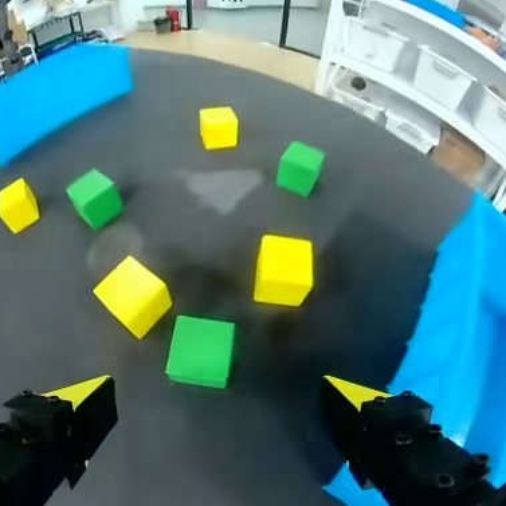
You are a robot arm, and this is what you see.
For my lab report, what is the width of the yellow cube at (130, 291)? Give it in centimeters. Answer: I'd put it at 3.8 centimeters.
